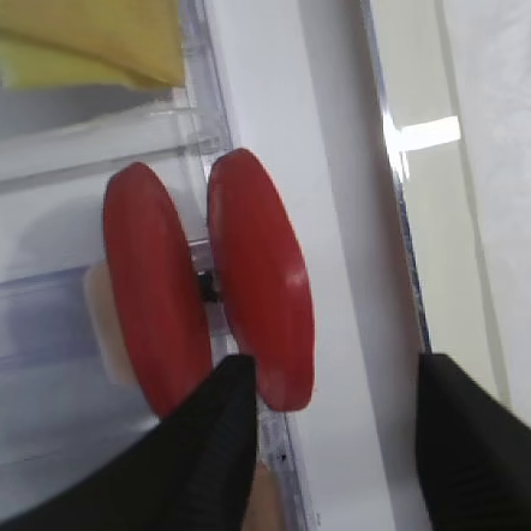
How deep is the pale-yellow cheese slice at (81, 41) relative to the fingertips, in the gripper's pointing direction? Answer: 7.2 centimeters
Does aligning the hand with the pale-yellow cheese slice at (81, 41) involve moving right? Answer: No
